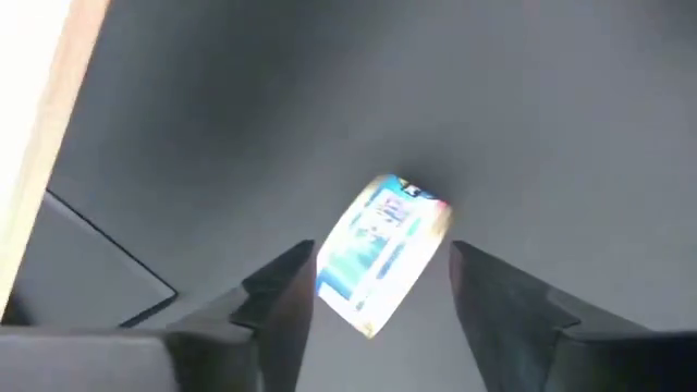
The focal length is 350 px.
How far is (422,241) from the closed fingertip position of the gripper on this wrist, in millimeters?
59

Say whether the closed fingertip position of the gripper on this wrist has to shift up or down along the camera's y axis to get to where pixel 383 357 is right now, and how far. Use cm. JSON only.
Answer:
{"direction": "down", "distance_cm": 9.7}

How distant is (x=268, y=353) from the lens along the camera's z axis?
0.06 metres

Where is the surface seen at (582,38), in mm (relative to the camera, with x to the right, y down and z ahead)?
(130, -91, 197)

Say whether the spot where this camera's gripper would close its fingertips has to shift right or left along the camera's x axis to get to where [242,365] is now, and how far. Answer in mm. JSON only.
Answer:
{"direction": "left", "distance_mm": 26}

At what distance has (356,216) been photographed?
0.571 feet

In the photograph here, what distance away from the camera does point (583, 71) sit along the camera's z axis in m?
0.20

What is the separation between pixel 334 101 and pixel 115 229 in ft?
0.74

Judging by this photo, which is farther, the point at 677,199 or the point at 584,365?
the point at 677,199

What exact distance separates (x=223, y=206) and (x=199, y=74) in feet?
0.33

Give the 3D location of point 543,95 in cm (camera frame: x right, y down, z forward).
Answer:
(11.4, -6.2, 20.6)

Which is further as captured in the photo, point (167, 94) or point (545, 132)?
point (167, 94)

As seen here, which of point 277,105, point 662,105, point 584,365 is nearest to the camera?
point 584,365

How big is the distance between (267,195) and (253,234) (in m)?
0.03

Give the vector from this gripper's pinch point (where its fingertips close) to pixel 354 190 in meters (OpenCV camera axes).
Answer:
(-0.008, -0.026, 0.135)

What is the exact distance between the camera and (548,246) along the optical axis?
21.9 cm

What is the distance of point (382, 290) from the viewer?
0.528 ft

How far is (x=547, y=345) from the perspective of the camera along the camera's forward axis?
0.06m

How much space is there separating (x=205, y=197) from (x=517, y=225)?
22.7 centimetres

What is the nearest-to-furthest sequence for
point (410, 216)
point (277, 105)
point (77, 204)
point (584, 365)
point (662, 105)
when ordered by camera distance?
point (584, 365) → point (410, 216) → point (662, 105) → point (277, 105) → point (77, 204)

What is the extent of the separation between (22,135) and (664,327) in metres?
0.33

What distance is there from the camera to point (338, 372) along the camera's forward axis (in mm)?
272

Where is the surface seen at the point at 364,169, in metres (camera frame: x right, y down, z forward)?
(0.009, -0.021, 0.241)

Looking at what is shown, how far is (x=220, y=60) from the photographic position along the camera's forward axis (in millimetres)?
254

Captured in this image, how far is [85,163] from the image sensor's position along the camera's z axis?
0.992 feet

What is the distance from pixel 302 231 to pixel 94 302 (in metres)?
0.23

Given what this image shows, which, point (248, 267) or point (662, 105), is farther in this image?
point (248, 267)
